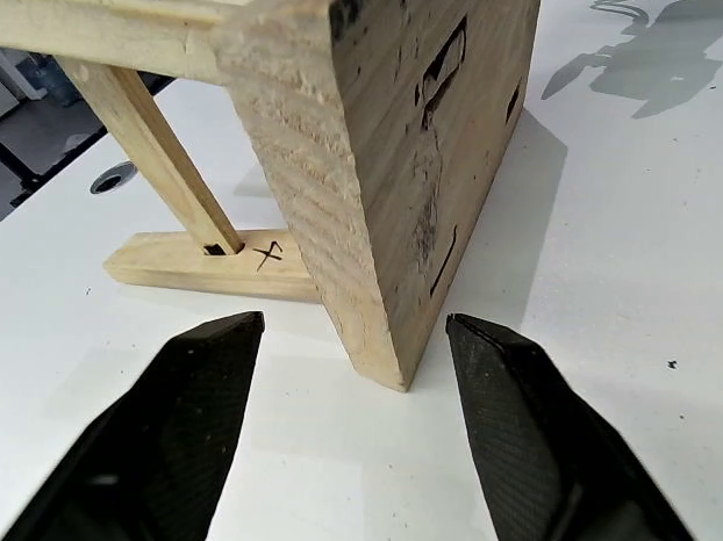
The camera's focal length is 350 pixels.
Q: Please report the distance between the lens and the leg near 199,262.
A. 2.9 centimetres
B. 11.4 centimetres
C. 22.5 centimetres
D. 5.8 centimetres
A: C.
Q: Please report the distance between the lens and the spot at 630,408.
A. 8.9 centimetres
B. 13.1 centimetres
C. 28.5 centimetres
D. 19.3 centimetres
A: B.
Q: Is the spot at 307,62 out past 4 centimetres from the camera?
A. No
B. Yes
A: B.
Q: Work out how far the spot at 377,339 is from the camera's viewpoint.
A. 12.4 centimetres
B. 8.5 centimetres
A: A.
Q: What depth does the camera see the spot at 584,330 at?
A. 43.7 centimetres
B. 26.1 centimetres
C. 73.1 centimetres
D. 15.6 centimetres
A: D.
